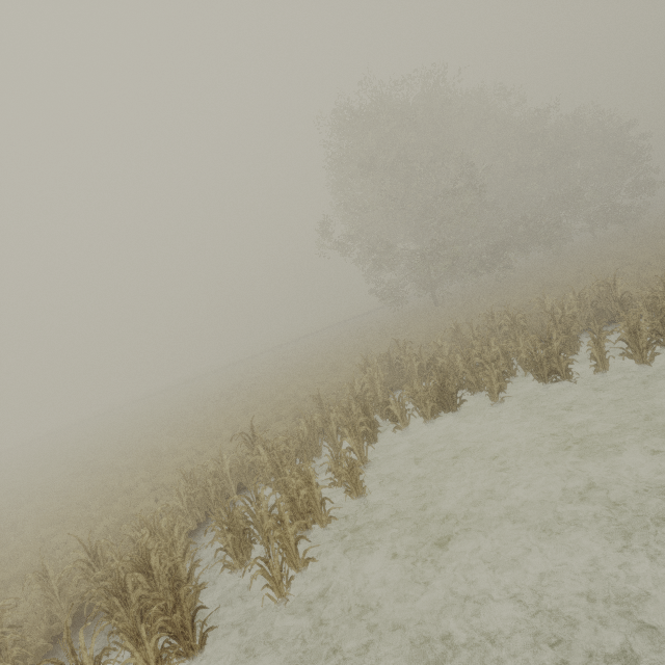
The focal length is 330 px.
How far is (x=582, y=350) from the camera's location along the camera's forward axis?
11586 millimetres

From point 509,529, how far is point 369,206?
2229cm

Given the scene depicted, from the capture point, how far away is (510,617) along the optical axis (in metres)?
4.80

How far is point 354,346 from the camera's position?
25.4m

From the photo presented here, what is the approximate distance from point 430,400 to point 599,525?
518 centimetres

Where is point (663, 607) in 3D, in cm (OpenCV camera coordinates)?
(427, 354, 429)

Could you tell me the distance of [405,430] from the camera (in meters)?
10.5

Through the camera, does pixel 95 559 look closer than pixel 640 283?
Yes

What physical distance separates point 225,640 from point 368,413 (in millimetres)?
6089

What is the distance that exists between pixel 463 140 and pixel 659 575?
93.5 feet

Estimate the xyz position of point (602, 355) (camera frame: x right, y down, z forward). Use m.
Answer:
(7.52, 0.65, 9.27)

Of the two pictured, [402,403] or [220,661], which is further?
[402,403]

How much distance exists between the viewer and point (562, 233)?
98.6 ft

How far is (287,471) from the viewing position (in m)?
8.16

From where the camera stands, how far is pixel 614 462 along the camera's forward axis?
22.4ft

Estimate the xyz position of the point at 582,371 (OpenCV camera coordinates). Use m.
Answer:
(7.84, 1.22, 10.43)

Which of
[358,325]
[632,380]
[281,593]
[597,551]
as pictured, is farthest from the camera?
[358,325]

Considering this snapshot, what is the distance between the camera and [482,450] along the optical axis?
28.9ft

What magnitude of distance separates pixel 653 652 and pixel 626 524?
201cm

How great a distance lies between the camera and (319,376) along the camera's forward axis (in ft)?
60.8

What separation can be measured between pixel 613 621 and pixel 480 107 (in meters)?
32.4

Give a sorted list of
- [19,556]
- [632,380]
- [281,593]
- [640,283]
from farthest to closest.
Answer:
[640,283] → [19,556] → [632,380] → [281,593]
